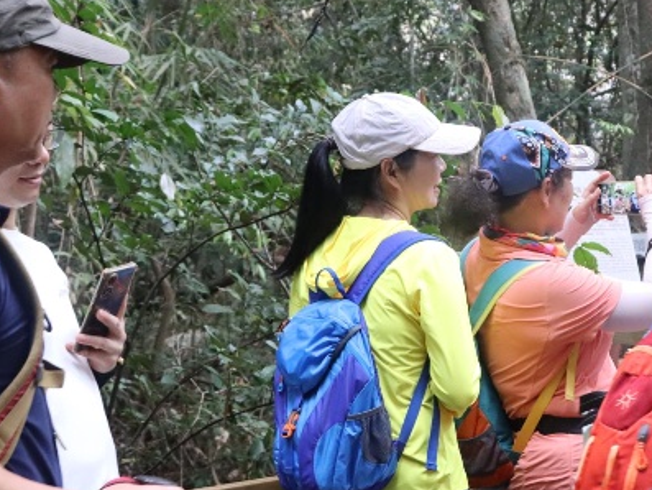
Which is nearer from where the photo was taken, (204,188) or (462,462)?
(462,462)

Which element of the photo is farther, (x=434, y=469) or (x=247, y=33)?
(x=247, y=33)

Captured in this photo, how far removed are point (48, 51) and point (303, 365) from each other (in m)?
1.06

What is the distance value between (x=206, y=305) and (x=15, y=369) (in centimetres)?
387

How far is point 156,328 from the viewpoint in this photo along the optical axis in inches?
223

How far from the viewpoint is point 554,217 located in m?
3.02

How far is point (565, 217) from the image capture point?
10.3 feet

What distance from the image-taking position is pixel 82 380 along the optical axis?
2.30m

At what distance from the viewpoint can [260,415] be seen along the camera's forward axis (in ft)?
17.1

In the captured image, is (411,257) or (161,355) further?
(161,355)

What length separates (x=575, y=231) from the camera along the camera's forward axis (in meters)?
3.38

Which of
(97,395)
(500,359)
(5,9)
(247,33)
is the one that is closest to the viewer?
(5,9)

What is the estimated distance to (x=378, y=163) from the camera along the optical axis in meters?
2.73

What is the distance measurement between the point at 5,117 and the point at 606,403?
1363 mm

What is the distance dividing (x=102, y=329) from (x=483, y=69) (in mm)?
5652

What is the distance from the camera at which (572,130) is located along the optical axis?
8.39m

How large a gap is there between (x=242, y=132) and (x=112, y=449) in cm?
270

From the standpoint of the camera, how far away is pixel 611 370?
123 inches

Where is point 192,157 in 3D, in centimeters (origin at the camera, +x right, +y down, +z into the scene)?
(-50, -34, 490)

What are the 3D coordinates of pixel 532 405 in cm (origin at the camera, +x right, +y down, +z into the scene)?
(49, 38, 294)

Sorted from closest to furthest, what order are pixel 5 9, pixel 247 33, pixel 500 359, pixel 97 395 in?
1. pixel 5 9
2. pixel 97 395
3. pixel 500 359
4. pixel 247 33

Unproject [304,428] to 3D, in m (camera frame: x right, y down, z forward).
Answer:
(-0.04, 0.37, 2.53)

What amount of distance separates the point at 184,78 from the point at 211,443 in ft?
6.17
